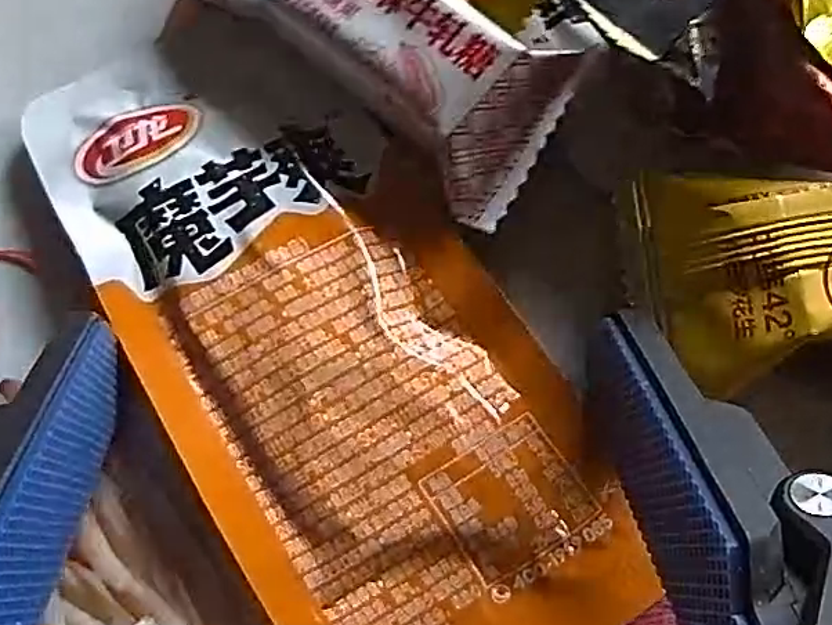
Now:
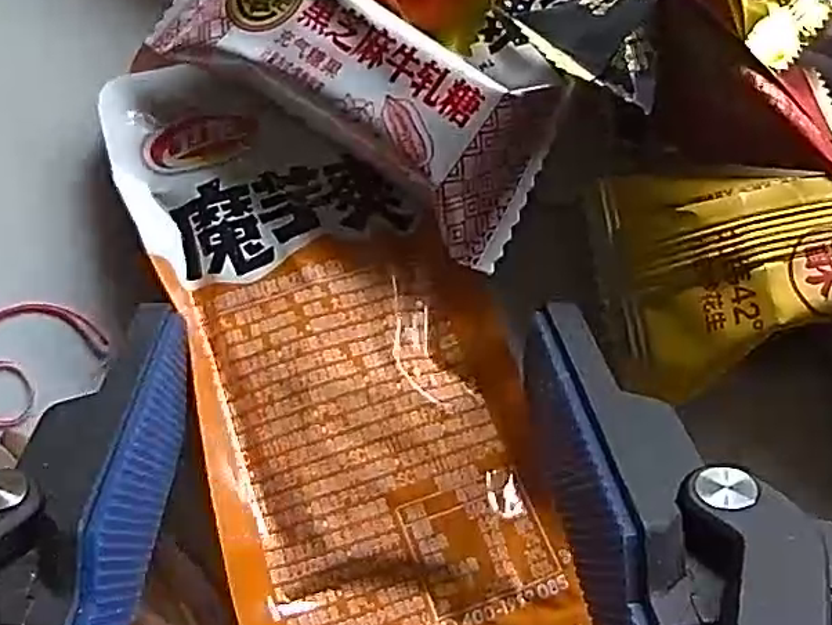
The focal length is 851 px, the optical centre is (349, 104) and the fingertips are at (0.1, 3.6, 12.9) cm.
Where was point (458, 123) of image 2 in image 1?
[470, 76]
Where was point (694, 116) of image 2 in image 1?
[756, 111]
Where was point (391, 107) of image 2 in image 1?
[405, 53]
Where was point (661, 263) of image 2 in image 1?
[693, 263]
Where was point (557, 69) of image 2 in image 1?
[615, 47]
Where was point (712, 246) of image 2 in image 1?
[746, 249]
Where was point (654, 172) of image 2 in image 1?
[701, 165]
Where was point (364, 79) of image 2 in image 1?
[379, 24]
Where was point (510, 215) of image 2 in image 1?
[516, 174]
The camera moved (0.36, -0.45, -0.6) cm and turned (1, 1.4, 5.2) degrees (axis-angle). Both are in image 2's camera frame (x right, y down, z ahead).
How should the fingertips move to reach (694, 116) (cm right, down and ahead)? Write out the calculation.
Same point in image 1: (756, 111)
Lens distortion: too large to triangulate
Depth ≈ 12.9 cm
Right of the camera ≈ 5.5 cm
Down from the camera ≈ 0.2 cm
From the fingertips = (right, down, depth) − fingertips = (5.5, 0.2, 12.9) − (0.1, 3.6, 12.9) = (5.4, -3.4, 0.0) cm
Between the fingers? no
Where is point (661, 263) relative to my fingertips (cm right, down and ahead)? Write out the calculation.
Same point in image 1: (693, 263)
Lens distortion: too large to triangulate
Depth ≈ 12.2 cm
Right of the camera ≈ 4.7 cm
Down from the camera ≈ 2.4 cm
From the fingertips = (right, down, depth) − fingertips = (4.7, 2.4, 12.2) − (0.1, 3.6, 12.9) = (4.6, -1.2, -0.7) cm
Between the fingers? maybe
